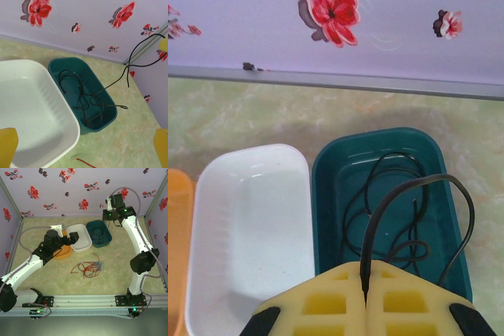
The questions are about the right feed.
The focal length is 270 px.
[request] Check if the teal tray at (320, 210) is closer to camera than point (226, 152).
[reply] Yes
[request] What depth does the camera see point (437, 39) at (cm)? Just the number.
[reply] 36.5
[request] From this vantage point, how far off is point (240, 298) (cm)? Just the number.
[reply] 38.8
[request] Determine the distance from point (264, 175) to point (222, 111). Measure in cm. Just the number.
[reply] 16.6
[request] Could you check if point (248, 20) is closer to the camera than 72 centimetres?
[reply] Yes
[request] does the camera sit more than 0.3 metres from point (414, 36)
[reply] Yes
